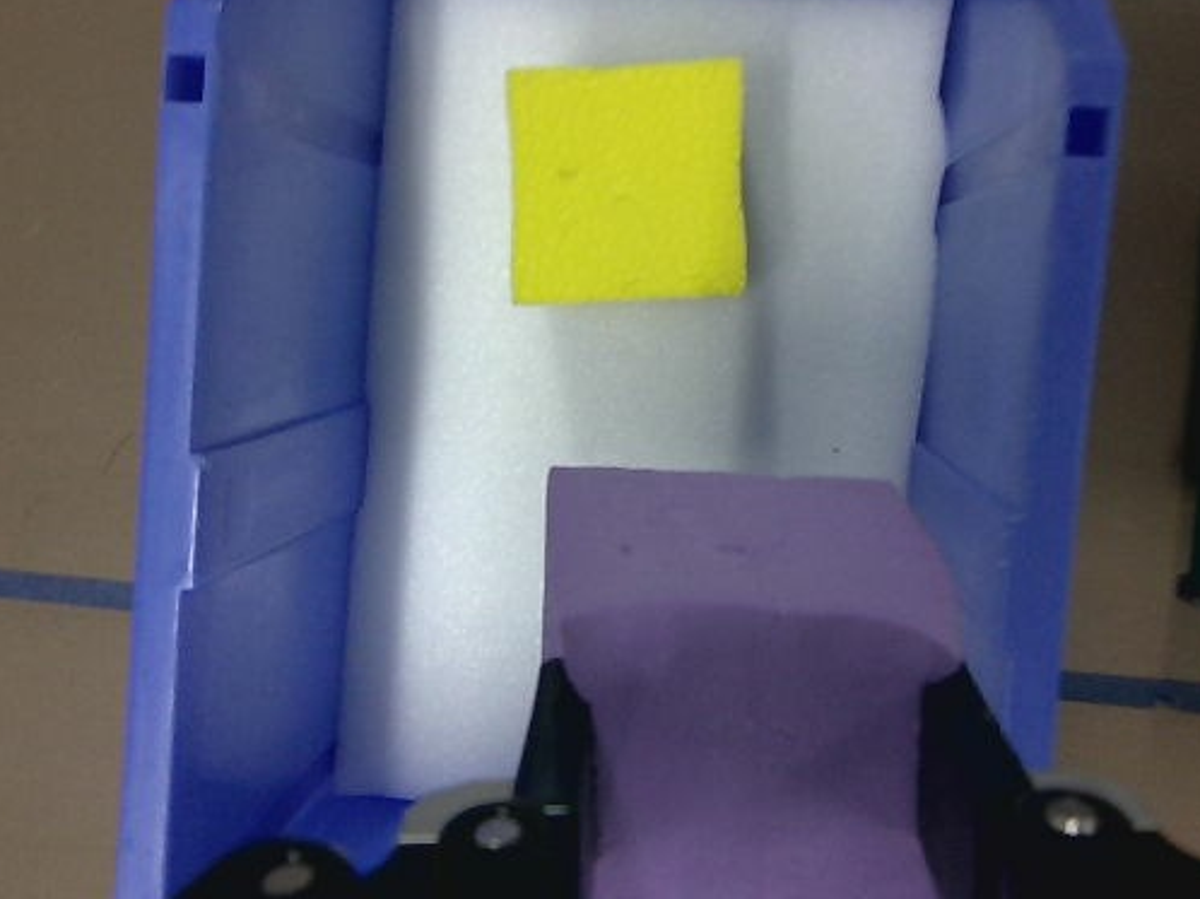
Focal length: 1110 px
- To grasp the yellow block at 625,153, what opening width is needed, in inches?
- I'd say 2.2 in.
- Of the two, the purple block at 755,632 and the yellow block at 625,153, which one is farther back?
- The yellow block is the more distant one.
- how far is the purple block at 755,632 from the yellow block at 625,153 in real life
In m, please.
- Straight line: 0.154 m.
